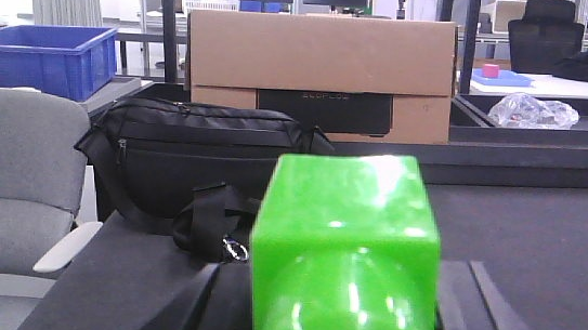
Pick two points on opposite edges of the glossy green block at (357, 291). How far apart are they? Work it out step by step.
Real span ≈ 2.9 cm
Edge pixels: (253, 290), (438, 293)
Apparent span = √((438 − 253)² + (293 − 290)²) = 185 px
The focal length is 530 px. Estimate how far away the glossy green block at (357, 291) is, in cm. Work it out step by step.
Depth = focal length × real span ÷ apparent span = 530 × 2.9 ÷ 185 = 8.3 cm
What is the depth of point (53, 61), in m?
1.377
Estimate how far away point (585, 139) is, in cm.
121.3
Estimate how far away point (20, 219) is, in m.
1.125
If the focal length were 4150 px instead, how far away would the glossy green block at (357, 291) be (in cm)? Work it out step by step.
Depth = focal length × real span ÷ apparent span = 4150 × 2.9 ÷ 185 = 65.1 cm
